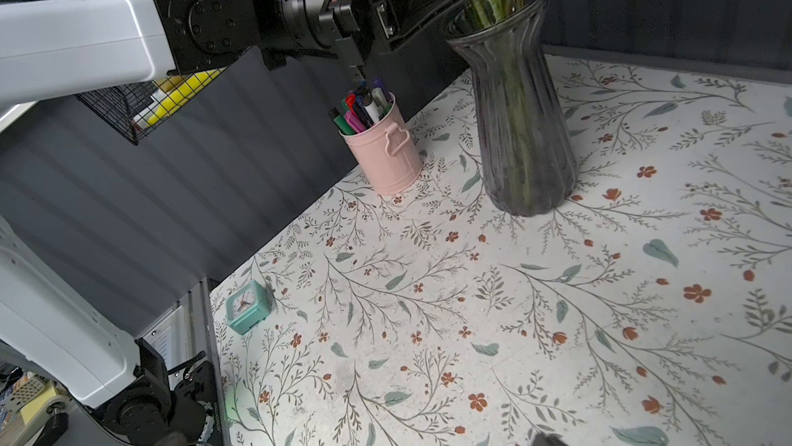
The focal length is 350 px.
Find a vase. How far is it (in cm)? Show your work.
Location: (527, 155)
Endpoints: (499, 21), (530, 215)
Size in pixels = √((530 - 499)² + (215 - 21)²) = 196 px
True size ≈ 20.0 cm
Depth = focal length × true size / size in pixels = 350 × 20.0 / 196 = 35.7 cm
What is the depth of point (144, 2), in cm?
26.0
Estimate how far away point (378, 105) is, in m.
0.503
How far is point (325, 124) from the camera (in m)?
0.671
